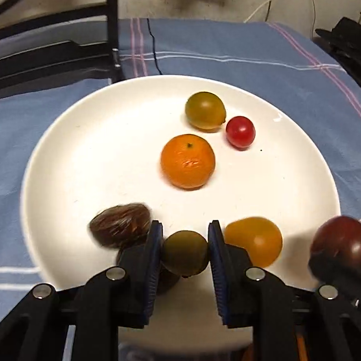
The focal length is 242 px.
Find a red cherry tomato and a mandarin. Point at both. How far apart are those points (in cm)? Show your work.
Red cherry tomato: pixel (240, 131), depth ≈ 21.8 cm
Mandarin: pixel (187, 161), depth ≈ 18.0 cm
Offset across the image ≈ 5.7 cm
Depth offset = 21.8 - 18.0 = 3.8 cm
Straight-line distance = √(offset across the image² + depth offset²) = √(5.7² + 3.8²) = 6.9 cm
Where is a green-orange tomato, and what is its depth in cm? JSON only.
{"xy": [205, 110], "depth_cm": 22.2}
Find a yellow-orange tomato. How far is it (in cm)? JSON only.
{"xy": [254, 240], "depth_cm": 14.2}
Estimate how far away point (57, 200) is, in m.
0.169
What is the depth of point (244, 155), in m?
0.231
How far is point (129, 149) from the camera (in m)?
0.219
